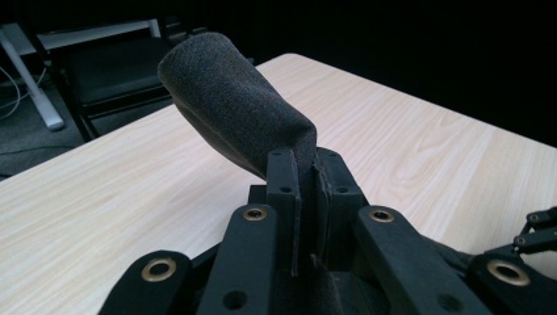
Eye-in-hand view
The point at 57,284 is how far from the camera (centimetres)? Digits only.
24.5

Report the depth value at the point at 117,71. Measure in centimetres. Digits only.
97.5

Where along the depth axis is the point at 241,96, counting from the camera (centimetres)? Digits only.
12.6

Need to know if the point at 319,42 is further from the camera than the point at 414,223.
yes

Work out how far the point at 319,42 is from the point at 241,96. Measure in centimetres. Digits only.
129.1

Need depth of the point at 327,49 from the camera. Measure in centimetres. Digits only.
127.5

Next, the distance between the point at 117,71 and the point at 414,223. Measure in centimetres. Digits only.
103.6

